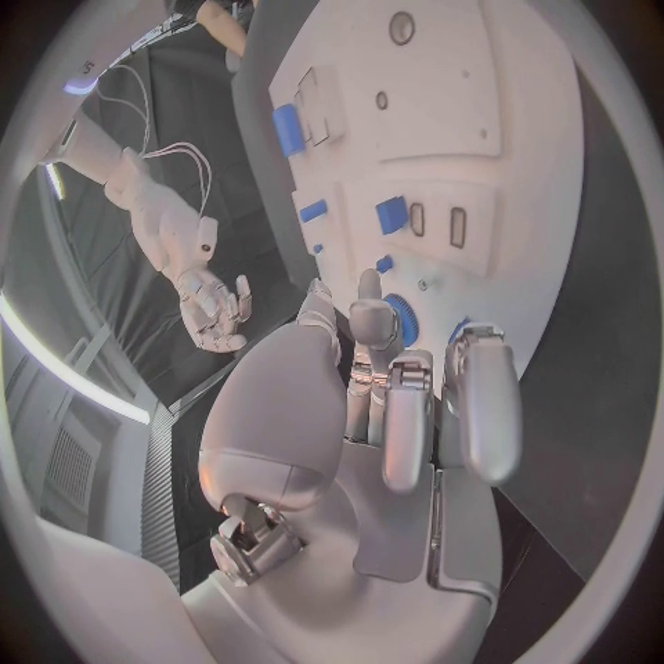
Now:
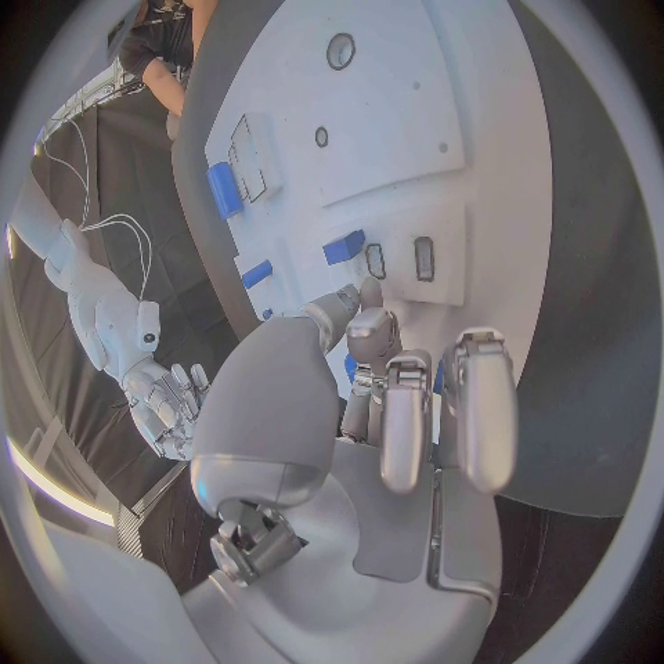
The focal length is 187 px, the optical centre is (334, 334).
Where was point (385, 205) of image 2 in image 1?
[430, 172]
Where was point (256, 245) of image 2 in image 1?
[314, 185]
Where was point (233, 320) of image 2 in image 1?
[283, 250]
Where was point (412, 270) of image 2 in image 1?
[447, 234]
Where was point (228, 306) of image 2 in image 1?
[282, 236]
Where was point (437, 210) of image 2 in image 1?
[473, 188]
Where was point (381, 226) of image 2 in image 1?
[425, 190]
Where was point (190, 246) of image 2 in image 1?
[247, 176]
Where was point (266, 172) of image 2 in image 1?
[329, 122]
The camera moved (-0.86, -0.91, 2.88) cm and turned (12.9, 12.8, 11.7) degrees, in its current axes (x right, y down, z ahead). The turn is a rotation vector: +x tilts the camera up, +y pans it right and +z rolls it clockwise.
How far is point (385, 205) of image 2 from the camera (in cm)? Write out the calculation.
Match in image 1: (430, 172)
Lens distortion: too large to triangulate
Depth by eye ≈ 11.5 cm
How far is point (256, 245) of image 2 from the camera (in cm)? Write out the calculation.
Match in image 1: (314, 185)
Lens distortion: too large to triangulate
Depth by eye ≈ 24.5 cm
